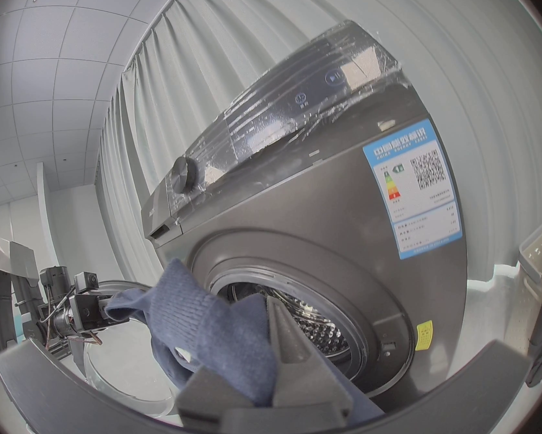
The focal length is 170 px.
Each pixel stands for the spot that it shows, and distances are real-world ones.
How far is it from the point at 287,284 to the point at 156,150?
145.3cm

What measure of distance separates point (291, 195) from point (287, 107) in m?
0.088

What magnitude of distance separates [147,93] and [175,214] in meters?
1.654

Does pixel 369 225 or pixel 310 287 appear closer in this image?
pixel 369 225

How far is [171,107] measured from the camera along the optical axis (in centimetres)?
94.8

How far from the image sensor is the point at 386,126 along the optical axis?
0.377 ft

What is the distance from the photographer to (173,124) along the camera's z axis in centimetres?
98.6

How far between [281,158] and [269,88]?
0.080m

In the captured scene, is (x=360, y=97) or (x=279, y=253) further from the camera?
(x=279, y=253)

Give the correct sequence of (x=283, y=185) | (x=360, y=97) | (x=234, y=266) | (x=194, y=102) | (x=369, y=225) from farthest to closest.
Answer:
(x=194, y=102)
(x=234, y=266)
(x=283, y=185)
(x=369, y=225)
(x=360, y=97)

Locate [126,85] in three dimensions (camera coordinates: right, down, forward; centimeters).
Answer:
(-152.5, -139.9, 109.3)

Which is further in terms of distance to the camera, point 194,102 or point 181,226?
point 194,102

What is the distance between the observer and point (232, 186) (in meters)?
0.204

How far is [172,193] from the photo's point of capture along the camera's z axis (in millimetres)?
273

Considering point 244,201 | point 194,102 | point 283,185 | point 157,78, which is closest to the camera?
point 283,185

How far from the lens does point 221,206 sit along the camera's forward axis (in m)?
0.223

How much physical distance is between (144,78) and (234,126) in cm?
188.8

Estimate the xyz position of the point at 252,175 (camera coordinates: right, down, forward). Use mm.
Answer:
(-21, -47, 186)

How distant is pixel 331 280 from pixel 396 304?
8.2cm

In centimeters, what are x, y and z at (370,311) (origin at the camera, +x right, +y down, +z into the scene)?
(12.1, 11.4, 17.3)

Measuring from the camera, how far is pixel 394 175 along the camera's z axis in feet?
0.405

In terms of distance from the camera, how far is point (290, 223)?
0.183 m

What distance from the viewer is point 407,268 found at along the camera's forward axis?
0.448ft
